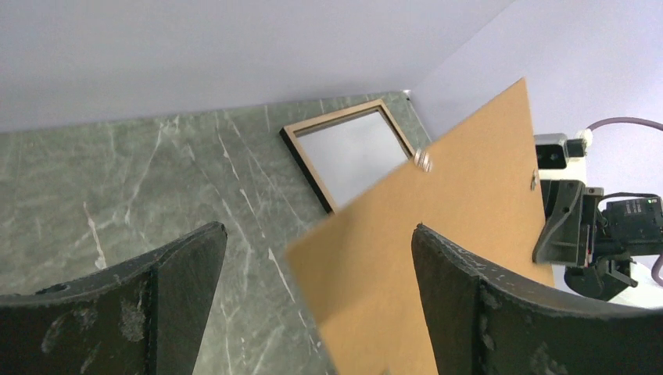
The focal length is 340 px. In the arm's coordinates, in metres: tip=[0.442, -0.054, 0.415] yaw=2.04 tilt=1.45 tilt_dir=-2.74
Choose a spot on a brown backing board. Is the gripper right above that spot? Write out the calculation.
Brown backing board: at (473, 198)
Where the gripper would land: (297, 243)
Offset right in the picture ≈ 0.152 m
Offset up in the picture ≈ 0.071 m
Picture right, in the arm's axes = (cos(yaw), sin(yaw)) = (cos(2.04), sin(2.04)) = (-0.452, 0.892)
Picture up, in the arm's axes = (-sin(yaw), cos(yaw)) = (-0.892, -0.452)
Move = offset right × picture right + offset up × picture up = 0.152 × (-0.452, 0.892) + 0.071 × (-0.892, -0.452) = (-0.132, 0.103) m
Goal = tip + move = (0.442, -0.054) + (-0.132, 0.103) = (0.310, 0.049) m
Distance to move = √((-0.132)² + 0.103²) = 0.167 m
Lined up (within 0.02 m)? 0.167 ≥ 0.02, so no
